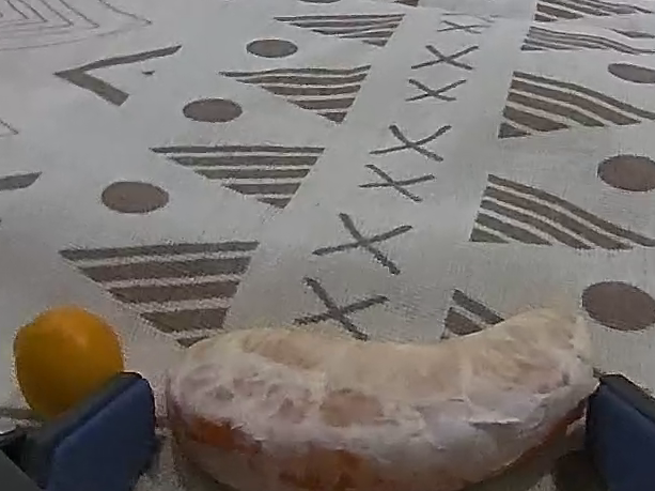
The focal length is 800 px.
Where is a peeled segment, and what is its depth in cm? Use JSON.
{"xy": [298, 417], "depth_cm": 12.0}
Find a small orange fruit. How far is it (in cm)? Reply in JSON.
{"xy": [66, 350], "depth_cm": 15.1}
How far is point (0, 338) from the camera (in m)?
0.173
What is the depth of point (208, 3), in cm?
31.1
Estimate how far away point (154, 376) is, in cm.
16.6
